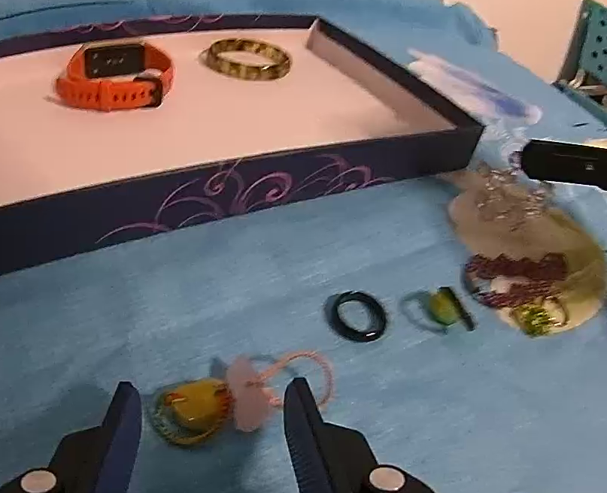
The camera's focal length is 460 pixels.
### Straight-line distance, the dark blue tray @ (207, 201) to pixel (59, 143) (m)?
0.094 metres

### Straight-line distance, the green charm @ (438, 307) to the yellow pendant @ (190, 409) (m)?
0.108 metres

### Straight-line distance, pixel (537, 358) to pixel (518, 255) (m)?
0.067 metres

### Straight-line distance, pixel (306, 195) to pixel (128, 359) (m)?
0.113 metres

